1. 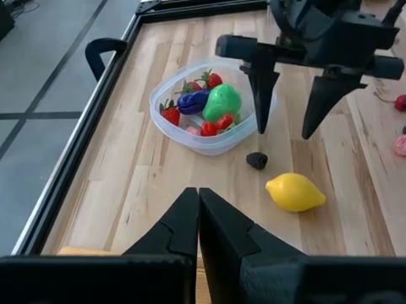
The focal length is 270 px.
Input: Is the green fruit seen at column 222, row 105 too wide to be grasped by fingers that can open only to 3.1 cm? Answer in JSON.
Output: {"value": true}
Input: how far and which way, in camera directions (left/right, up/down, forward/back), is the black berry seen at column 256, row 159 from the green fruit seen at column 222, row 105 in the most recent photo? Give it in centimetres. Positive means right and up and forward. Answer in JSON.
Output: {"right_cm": 4, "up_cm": -8, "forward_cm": -4}
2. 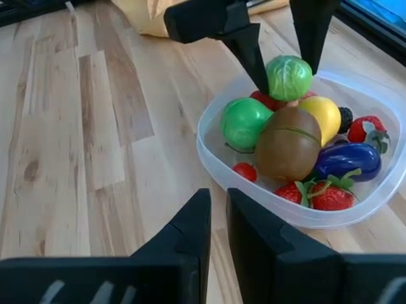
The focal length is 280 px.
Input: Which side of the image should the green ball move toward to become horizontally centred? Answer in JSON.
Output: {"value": "left"}
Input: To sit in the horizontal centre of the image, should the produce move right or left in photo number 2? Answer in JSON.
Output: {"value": "left"}
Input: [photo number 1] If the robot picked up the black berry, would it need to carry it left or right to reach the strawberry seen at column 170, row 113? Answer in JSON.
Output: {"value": "left"}
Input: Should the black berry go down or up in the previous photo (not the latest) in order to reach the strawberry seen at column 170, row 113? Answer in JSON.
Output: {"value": "up"}
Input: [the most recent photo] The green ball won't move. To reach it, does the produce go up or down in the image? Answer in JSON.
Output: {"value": "up"}
